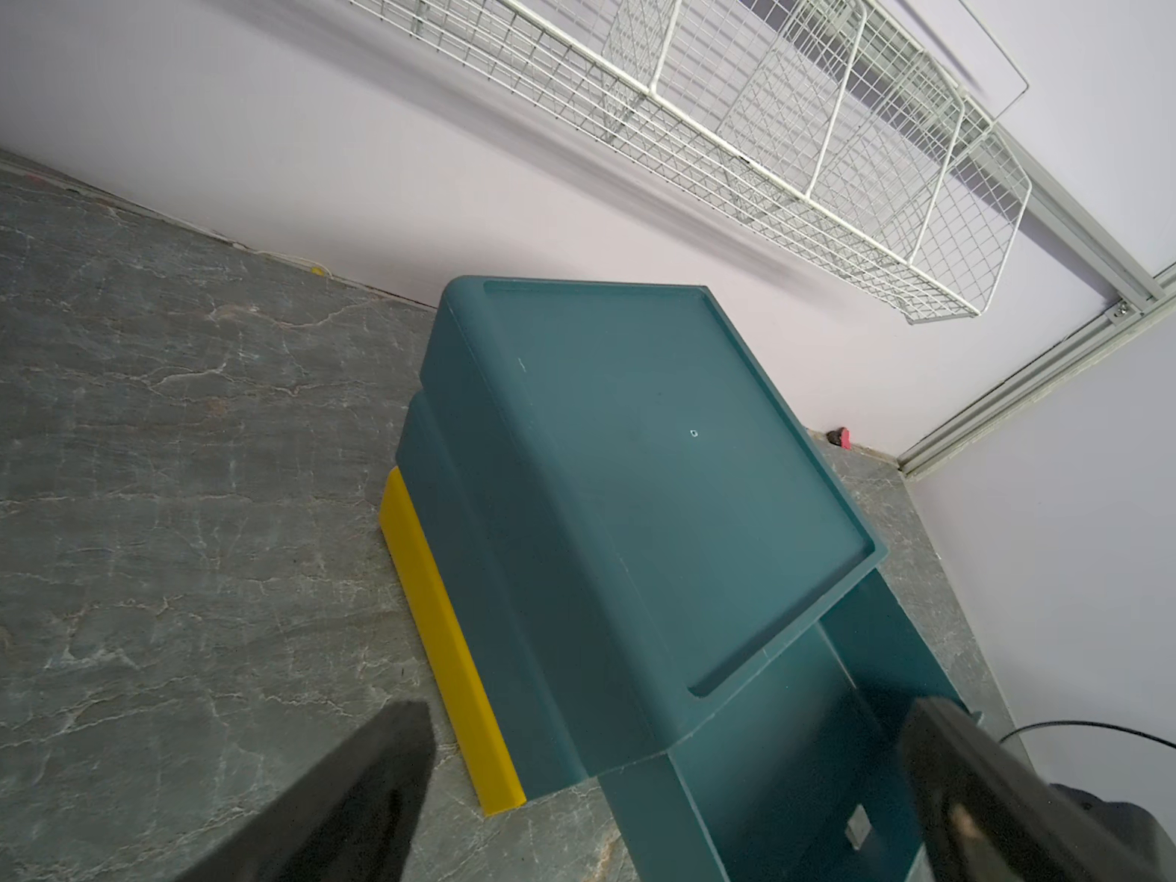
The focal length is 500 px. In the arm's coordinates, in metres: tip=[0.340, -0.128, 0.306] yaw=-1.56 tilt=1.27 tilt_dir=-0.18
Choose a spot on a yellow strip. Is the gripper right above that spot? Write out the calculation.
Yellow strip: at (461, 685)
Going straight down, the gripper lands at: (386, 870)
Error right in the picture ≈ 0.006 m
Error up in the picture ≈ 0.077 m
Picture right, in the arm's axes = (cos(yaw), sin(yaw)) = (cos(-1.56), sin(-1.56)) = (0.011, -1.000)
Picture up, in the arm's axes = (-sin(yaw), cos(yaw)) = (1.000, 0.011)
Move = error right × picture right + error up × picture up = 0.006 × (0.011, -1.000) + 0.077 × (1.000, 0.011) = (0.077, -0.005) m
Target = tip + move = (0.340, -0.128) + (0.077, -0.005) = (0.417, -0.133) m
Length of the move = √(0.077² + (-0.005)²) = 0.077 m
Lined up (within 0.02 m)? 0.077 ≥ 0.02, so no
